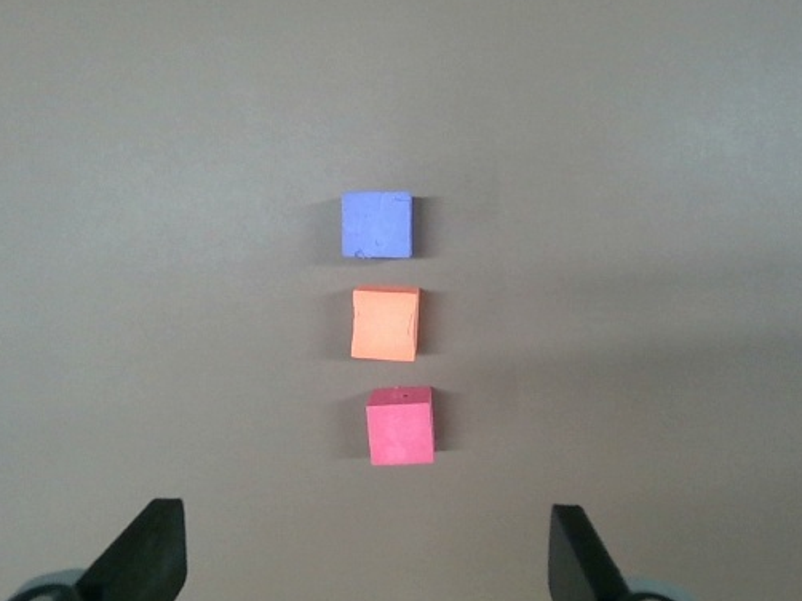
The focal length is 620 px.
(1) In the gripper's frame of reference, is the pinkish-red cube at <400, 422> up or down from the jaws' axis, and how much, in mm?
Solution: For the arm to point straight at the pinkish-red cube at <400, 422>, its up/down shift in the tool frame is 84 mm down.
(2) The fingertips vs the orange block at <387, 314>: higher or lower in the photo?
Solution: In the photo, the fingertips appear lower than the orange block at <387, 314>.
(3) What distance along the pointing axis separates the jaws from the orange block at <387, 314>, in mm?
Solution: Along where the gripper points, the separation between its tips and the orange block at <387, 314> is 404 mm.
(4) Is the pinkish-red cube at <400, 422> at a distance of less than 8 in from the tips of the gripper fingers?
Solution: No.
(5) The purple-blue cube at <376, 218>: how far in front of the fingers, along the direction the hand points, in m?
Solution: The forward distance from the fingertips along the gripper's pointing direction to the purple-blue cube at <376, 218> is 0.405 m.
